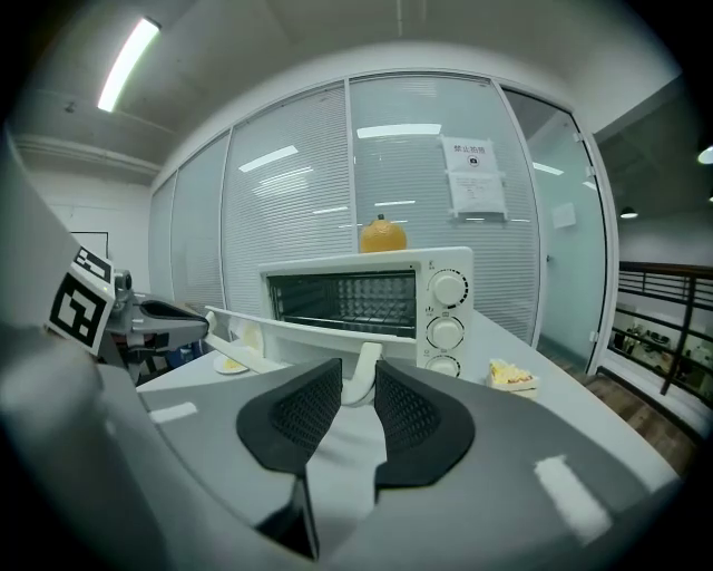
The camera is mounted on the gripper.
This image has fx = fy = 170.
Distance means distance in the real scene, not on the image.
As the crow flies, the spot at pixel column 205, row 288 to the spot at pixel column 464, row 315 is 175.2 centimetres.
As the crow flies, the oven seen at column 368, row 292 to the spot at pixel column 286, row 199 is 82.9 centimetres.
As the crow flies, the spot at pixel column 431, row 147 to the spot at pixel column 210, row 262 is 176.9 centimetres.
